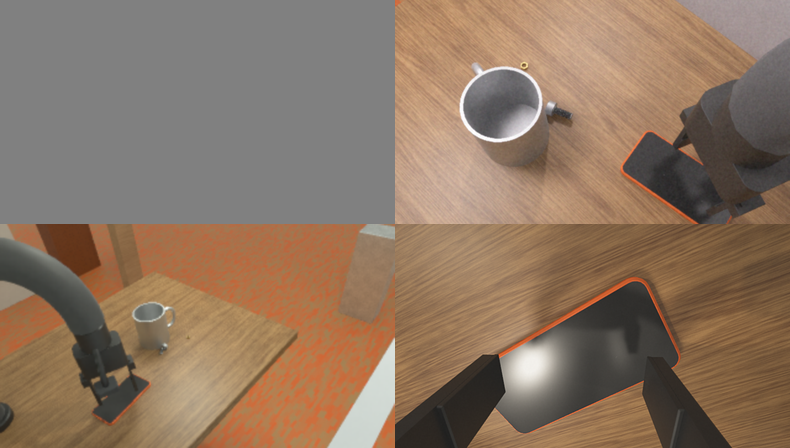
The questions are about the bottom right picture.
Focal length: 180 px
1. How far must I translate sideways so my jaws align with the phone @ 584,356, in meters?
0.005 m to the right
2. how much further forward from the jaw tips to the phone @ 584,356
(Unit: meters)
0.026 m
